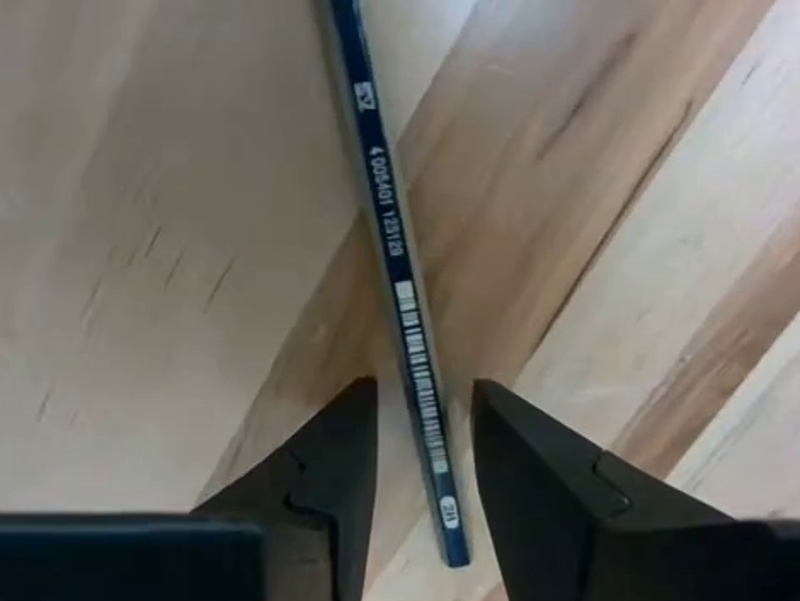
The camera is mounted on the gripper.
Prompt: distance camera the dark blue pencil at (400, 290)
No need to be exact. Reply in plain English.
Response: The distance between the lens and the dark blue pencil at (400, 290) is 10 centimeters.

